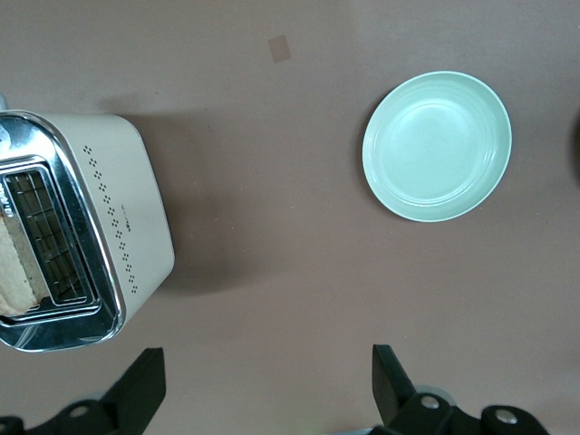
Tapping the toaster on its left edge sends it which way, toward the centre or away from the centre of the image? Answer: toward the centre
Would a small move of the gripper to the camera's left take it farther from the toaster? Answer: no
